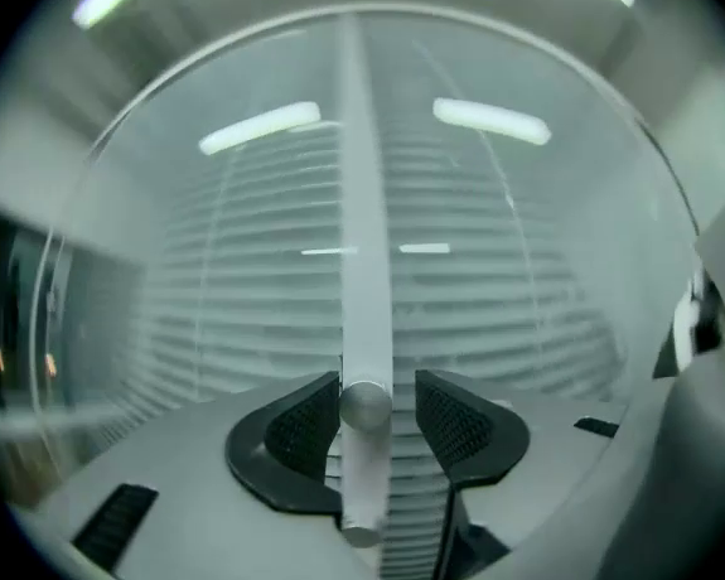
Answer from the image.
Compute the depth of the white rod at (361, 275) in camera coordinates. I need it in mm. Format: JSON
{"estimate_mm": 122}
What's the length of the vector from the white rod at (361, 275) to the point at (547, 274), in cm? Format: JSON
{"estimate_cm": 19.6}
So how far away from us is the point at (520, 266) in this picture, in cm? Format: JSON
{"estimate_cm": 15.4}
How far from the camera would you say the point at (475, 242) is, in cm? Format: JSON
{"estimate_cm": 16.1}
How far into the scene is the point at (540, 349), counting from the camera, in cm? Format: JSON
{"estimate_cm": 13.9}
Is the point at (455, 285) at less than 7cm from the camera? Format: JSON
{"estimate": false}
